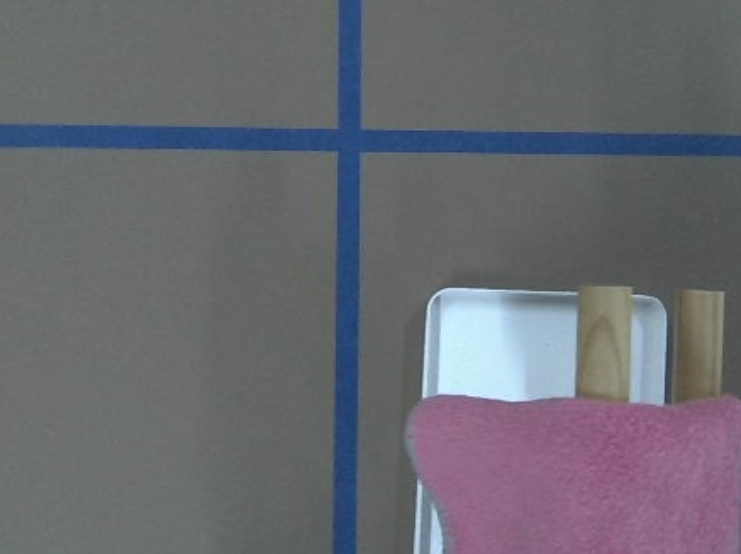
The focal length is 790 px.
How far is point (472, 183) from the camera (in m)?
0.35
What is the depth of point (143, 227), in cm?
33.8
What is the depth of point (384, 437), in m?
0.34
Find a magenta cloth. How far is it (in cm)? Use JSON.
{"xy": [590, 514], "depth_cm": 20.9}
